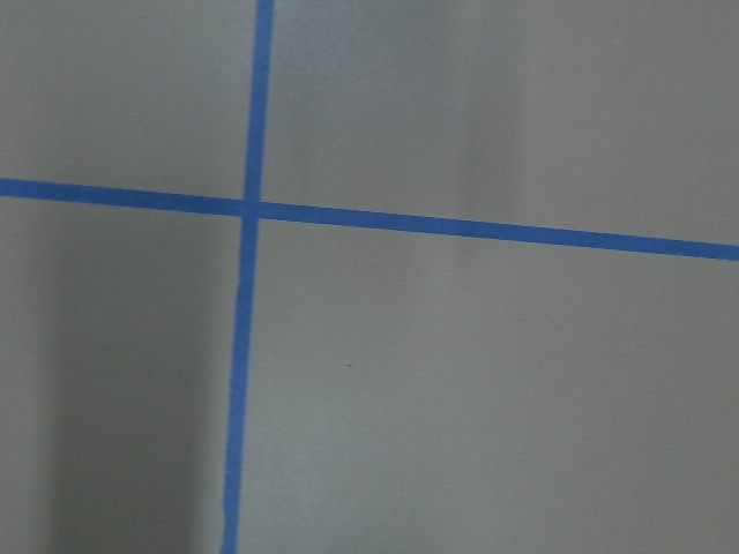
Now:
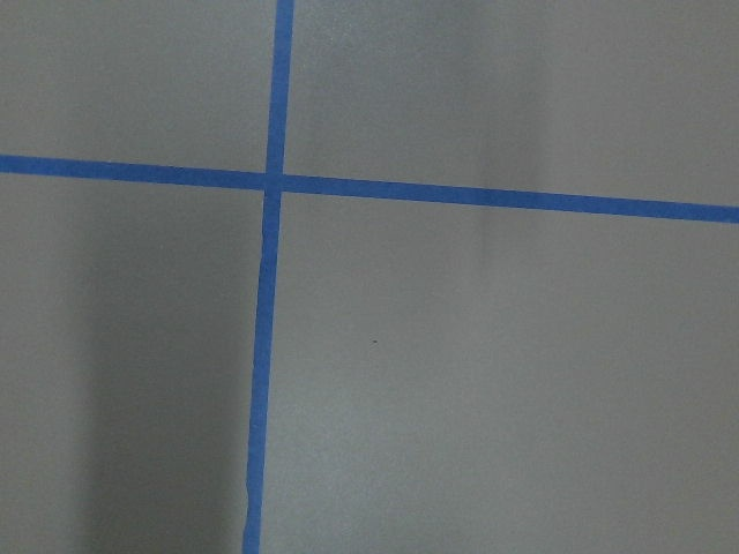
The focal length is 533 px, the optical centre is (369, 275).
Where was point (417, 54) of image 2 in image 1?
[391, 88]
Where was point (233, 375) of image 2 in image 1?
[209, 398]
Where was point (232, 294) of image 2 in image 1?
[209, 319]
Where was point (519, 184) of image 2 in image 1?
[487, 213]
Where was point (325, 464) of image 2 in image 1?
[299, 485]
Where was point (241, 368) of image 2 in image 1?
[218, 392]
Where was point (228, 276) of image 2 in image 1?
[205, 301]
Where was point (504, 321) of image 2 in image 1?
[473, 344]
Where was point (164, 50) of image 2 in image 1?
[143, 78]
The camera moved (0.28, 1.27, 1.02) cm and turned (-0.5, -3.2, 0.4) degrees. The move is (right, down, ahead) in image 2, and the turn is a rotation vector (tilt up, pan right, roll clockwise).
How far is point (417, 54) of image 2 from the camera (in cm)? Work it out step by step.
In image 1: (391, 88)
Lens distortion: small
With the camera's turn undone = (391, 88) rotated by (0.5, 3.2, -0.4) degrees = (420, 82)
Shift in y = 82 − 54 = 28 px
Pixels from centre = 82 − 275 = -193 px
Depth = (focal length × move down − pixels from centre × move ahead) / shift = (533 × 1.27 − (-193) × 1.02) / 28 = (676.91 − (-196.86)) / 28 = 873.77 / 28 = 31.2 cm
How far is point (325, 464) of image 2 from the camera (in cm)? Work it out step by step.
In image 1: (299, 485)
Lens distortion: small
With the camera's turn undone = (299, 485) rotated by (0.5, 3.2, -0.4) degrees = (331, 479)
Shift in y = 479 − 464 = 15 px
Pixels from centre = 479 − 275 = 204 px
Depth = (focal length × move down − pixels from centre × move ahead) / shift = (533 × 1.27 − 204 × 1.02) / 15 = (676.91 − 208.08) / 15 = 468.83 / 15 = 31.3 cm
